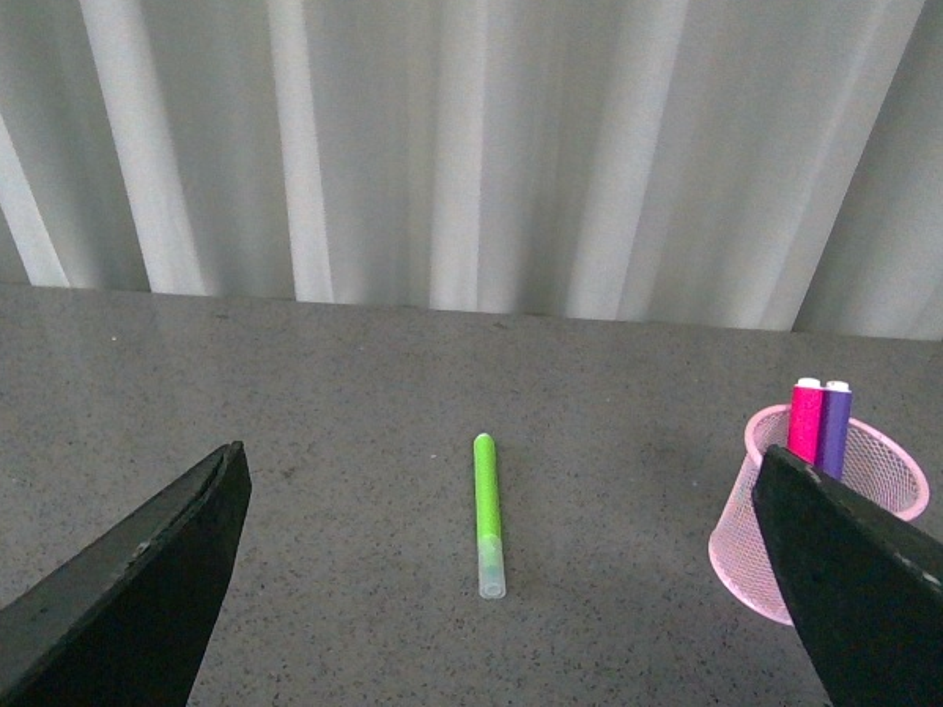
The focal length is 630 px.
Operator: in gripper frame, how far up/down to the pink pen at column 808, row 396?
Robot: down by 0.106 m
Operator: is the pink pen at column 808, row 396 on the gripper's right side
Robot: yes
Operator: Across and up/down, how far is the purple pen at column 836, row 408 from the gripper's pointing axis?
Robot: right by 0.182 m, down by 0.109 m
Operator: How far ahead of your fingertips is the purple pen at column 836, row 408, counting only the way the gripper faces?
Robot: approx. 0.164 m
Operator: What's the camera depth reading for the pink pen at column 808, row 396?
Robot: approx. 0.303 m
